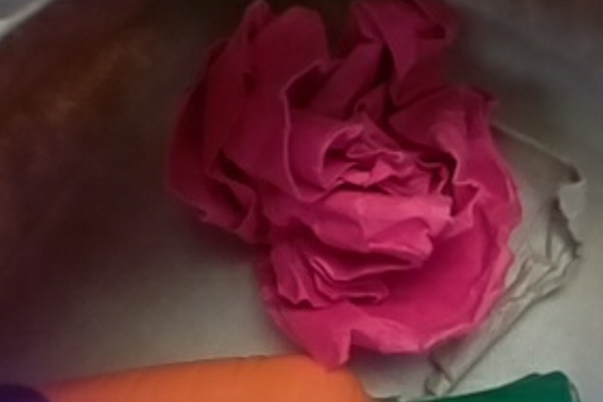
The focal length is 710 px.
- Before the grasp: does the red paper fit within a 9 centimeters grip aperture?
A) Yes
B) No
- A)
